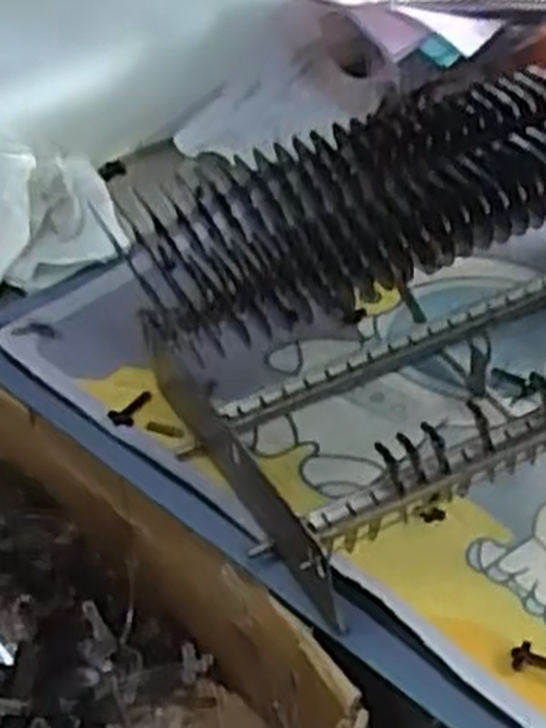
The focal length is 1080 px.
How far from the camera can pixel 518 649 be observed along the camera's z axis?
464 mm

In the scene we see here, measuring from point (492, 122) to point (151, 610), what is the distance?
0.35 m

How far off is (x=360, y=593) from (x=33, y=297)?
32.2 centimetres

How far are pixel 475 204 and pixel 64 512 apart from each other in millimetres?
304

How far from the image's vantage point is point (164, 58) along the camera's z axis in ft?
3.00

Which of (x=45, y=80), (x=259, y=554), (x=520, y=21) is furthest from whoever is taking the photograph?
(x=45, y=80)

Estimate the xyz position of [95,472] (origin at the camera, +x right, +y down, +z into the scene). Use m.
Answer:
(-0.098, 0.061, 0.615)

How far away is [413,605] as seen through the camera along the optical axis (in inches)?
18.99

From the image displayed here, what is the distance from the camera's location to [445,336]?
555 millimetres

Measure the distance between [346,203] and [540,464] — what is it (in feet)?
0.57

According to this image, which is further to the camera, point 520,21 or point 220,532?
point 520,21

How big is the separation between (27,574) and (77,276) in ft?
0.63

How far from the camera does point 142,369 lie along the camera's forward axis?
63.7cm

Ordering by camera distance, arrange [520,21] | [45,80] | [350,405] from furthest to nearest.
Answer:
[45,80]
[520,21]
[350,405]

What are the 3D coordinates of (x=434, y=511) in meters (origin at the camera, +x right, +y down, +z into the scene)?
(0.080, 0.073, 0.532)

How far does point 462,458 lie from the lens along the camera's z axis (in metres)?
0.49

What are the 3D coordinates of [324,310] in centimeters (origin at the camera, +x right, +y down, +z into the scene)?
(3.0, -3.0, 63.2)

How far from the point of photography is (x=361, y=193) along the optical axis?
1.968ft

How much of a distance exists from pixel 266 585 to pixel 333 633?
0.04 metres

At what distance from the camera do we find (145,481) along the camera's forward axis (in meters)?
0.58

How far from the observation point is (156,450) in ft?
1.95

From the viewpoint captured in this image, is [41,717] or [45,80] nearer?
[41,717]

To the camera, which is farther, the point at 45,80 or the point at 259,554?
the point at 45,80
